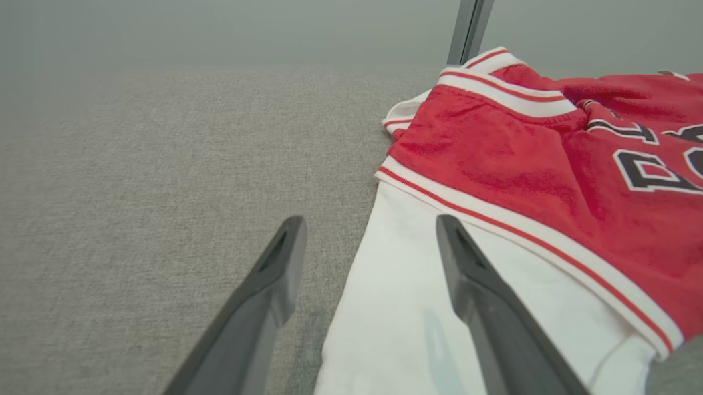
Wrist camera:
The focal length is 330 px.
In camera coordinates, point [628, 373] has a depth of 117 millimetres.
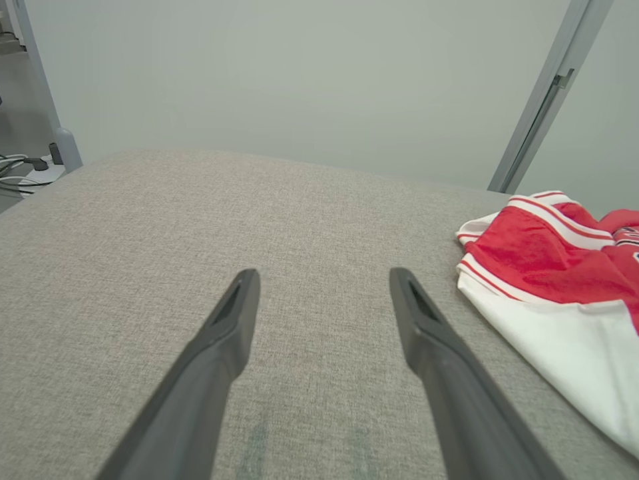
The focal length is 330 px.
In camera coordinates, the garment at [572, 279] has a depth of 217 millimetres.
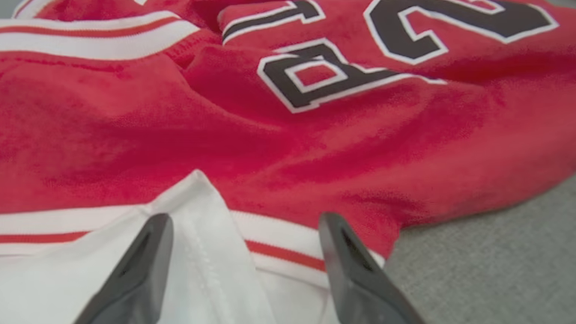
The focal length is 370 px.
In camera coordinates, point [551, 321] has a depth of 130 millimetres.
